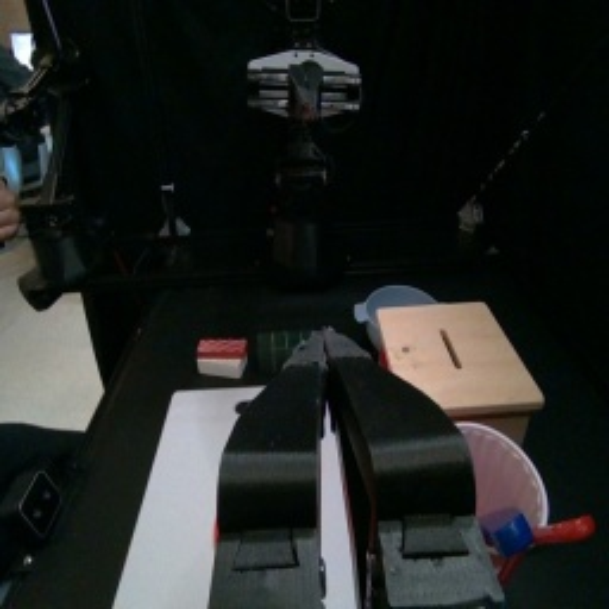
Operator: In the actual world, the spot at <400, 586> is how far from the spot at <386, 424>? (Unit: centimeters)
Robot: Roughly 2.4 cm.
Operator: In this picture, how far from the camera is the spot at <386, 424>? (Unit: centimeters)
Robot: Somewhere near 8.1 cm.
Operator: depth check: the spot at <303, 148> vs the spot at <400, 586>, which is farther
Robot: The spot at <303, 148>, I'd say.
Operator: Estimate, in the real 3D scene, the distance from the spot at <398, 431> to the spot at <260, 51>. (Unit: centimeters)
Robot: It comes to 77.3 cm.
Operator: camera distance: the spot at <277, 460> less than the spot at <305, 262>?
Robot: yes
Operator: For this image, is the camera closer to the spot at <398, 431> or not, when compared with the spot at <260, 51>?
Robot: yes
